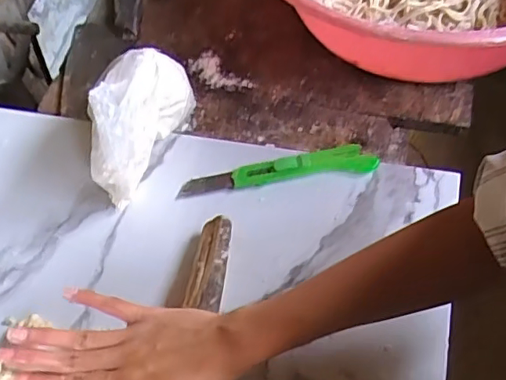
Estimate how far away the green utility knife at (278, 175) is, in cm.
53.3
